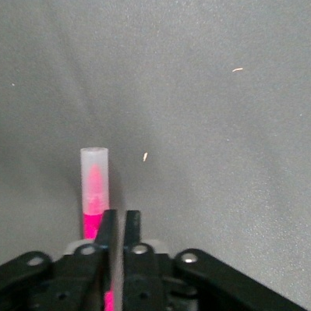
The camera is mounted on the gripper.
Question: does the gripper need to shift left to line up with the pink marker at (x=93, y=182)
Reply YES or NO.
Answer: YES.

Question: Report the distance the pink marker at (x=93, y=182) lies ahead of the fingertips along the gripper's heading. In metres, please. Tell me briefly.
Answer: The approach-axis offset between the TCP and the pink marker at (x=93, y=182) is 0.014 metres.

